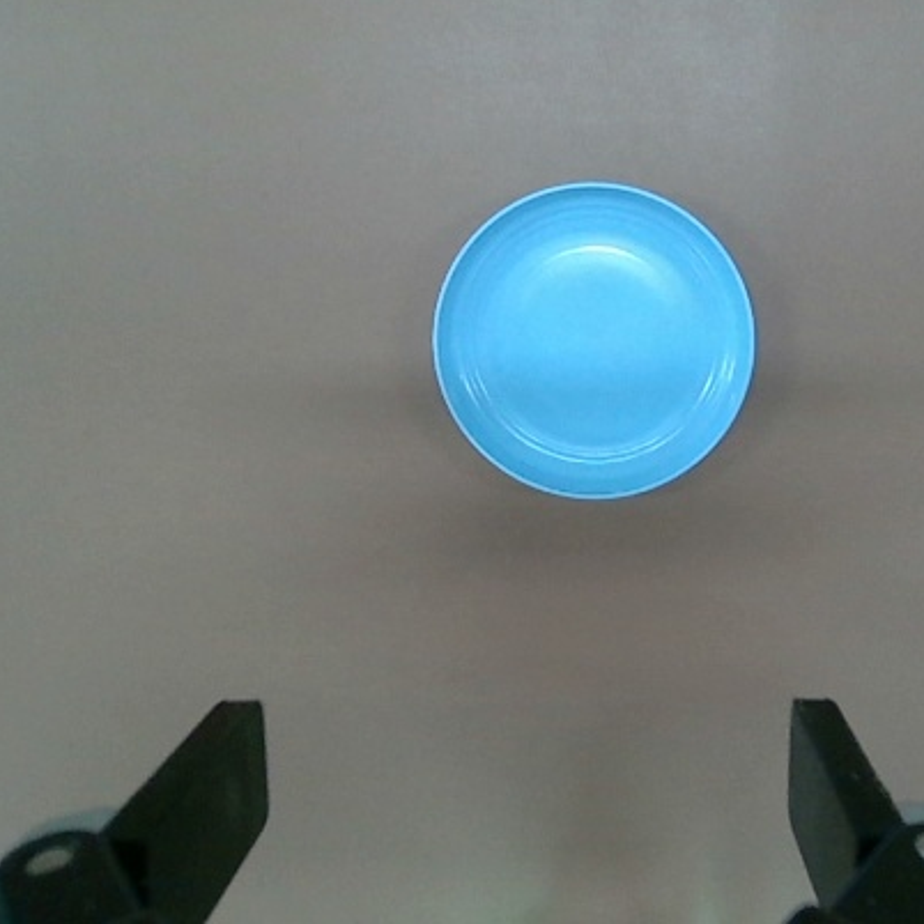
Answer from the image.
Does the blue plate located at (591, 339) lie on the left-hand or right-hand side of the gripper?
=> Right, judging by the image.
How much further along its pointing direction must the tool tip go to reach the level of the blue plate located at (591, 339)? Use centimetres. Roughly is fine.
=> It's 41 centimetres.
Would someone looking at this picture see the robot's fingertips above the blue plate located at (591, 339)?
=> No.
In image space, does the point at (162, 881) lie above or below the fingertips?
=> The point at (162, 881) appears below the fingertips in the image.
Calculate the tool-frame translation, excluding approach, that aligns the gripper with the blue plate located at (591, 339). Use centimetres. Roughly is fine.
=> You'd move 1 centimetre right and 5 centimetres up.
